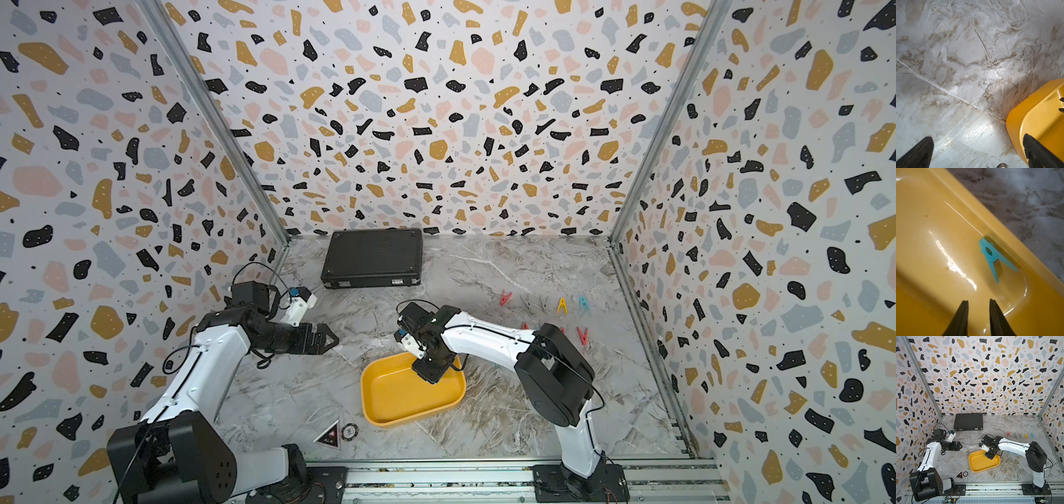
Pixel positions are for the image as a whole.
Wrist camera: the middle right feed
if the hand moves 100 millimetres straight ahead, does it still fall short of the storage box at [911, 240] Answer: No.
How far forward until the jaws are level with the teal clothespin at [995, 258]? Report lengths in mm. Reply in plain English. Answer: That'd be 34 millimetres.
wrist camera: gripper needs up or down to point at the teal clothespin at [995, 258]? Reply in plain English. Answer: Head up to aim at the teal clothespin at [995, 258].
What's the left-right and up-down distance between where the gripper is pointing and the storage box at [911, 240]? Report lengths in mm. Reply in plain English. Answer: Shift 88 millimetres to the left and 45 millimetres up.
